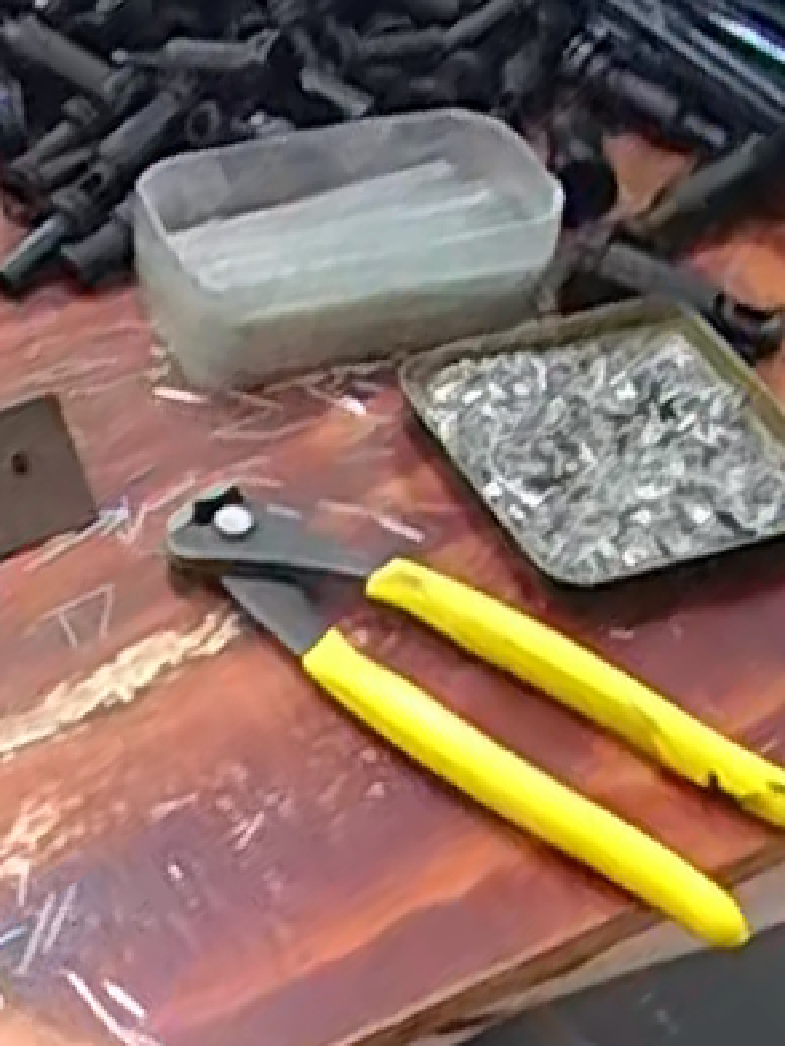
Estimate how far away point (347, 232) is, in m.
0.51
